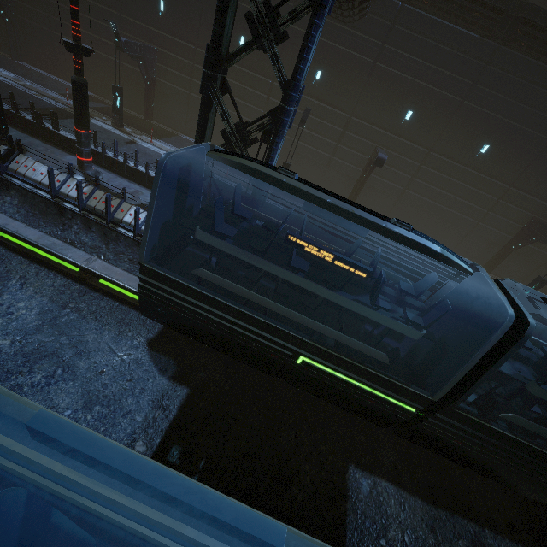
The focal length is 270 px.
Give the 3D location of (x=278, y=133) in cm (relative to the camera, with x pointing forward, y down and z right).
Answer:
(870, -444, 15)

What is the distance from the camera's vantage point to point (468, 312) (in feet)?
21.8

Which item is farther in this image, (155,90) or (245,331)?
(155,90)

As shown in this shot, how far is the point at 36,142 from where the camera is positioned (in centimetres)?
1370

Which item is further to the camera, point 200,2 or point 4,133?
point 200,2

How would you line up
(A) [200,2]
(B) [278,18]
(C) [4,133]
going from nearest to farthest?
(B) [278,18], (C) [4,133], (A) [200,2]

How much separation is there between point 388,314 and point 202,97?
28.1 ft

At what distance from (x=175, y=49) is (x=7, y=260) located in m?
18.9

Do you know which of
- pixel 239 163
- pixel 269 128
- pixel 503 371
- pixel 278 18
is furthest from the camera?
pixel 269 128

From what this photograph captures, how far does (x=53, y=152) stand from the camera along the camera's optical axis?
1350cm

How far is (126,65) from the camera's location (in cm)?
2109

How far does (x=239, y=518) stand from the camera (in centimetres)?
184

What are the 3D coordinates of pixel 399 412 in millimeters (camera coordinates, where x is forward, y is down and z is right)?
(7184, 3648, 3311)

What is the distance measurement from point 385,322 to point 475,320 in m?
2.19

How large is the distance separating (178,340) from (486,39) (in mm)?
22682

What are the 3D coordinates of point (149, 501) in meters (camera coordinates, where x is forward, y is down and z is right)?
(5.91, 4.93, -2.69)

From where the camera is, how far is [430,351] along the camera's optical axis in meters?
7.38

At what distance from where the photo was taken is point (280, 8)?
1708 centimetres

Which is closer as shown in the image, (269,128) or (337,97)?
(269,128)

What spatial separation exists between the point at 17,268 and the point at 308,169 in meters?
18.8

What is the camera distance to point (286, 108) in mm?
8164

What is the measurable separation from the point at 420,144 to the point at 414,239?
17300 mm

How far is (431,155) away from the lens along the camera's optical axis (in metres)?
19.0
